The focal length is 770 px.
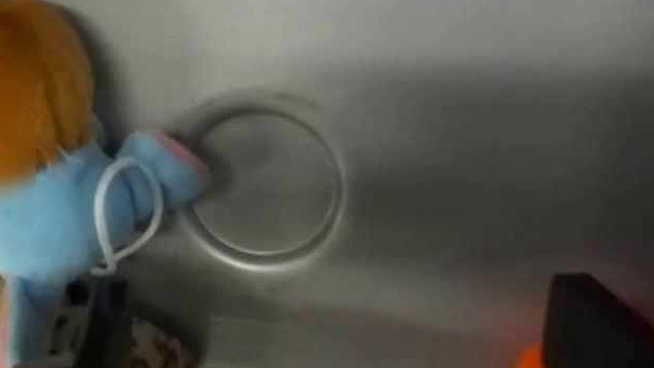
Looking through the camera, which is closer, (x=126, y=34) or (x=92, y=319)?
(x=92, y=319)

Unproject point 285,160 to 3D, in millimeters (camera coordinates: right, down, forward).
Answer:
(-11, -6, 190)

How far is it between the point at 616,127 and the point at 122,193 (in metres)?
0.112

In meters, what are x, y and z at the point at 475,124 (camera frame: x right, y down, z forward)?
(0.033, -0.013, 0.182)

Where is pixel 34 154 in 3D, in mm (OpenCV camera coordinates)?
(-67, -7, 169)

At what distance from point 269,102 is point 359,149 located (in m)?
0.024

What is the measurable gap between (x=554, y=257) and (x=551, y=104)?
36 mm

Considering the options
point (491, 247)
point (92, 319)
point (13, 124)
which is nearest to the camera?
point (92, 319)

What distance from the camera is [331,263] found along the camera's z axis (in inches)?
7.68

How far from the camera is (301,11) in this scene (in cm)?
17.9

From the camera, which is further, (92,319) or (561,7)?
(561,7)

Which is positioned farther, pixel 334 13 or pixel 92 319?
pixel 334 13

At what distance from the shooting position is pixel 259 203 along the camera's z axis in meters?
0.194

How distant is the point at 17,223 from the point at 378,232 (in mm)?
87

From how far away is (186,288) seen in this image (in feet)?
0.661

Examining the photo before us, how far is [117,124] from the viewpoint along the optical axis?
0.191 meters

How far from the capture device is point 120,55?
186 mm

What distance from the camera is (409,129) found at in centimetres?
18.4

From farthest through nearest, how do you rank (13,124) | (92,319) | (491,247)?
(491,247)
(13,124)
(92,319)

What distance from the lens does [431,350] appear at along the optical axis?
19.8 centimetres

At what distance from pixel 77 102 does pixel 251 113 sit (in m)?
0.042

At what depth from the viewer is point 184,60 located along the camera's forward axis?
0.185 m
